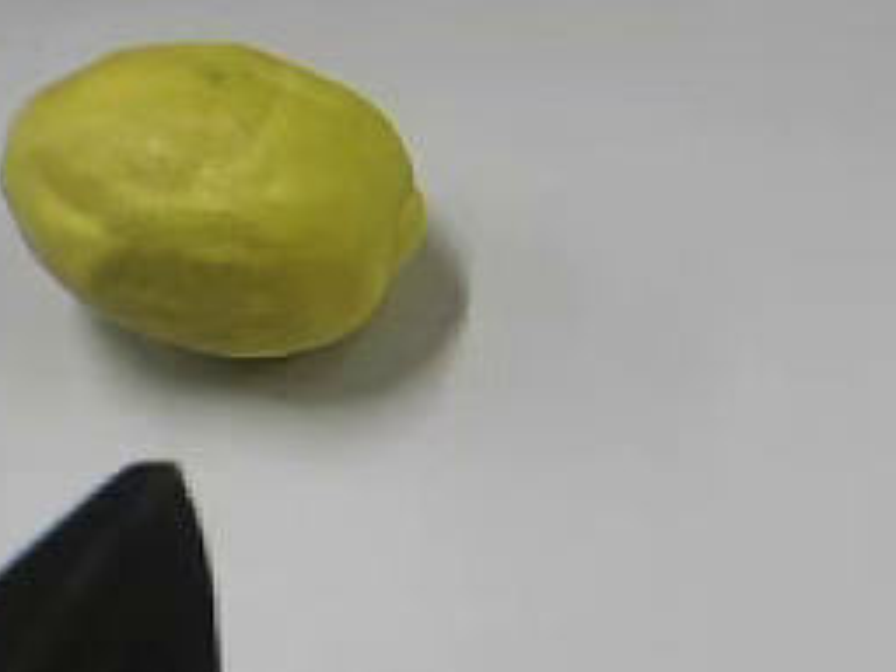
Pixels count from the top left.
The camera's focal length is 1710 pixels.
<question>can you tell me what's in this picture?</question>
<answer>a yellow lemon sits on a plain pale grey surface, with part of something black poking in at the bottom left.</answer>
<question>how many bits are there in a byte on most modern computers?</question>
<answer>eight bits</answer>
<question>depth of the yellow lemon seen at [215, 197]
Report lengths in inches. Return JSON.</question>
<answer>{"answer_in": 13.6}</answer>
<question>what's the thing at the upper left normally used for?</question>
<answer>flavouring food and drinks</answer>
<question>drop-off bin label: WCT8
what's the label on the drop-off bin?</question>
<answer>WCT8</answer>
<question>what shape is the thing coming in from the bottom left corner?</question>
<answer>it narrows upward to a blunt tip.</answer>
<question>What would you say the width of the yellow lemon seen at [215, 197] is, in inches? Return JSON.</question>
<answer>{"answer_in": 3.4}</answer>
